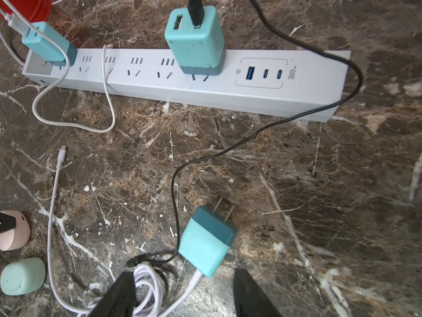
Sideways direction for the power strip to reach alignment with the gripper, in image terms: left.
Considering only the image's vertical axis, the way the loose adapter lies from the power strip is down.
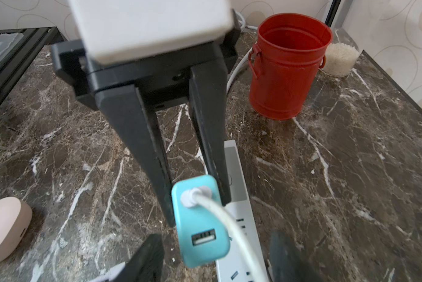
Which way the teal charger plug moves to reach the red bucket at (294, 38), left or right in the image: right.
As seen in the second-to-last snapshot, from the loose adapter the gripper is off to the left.
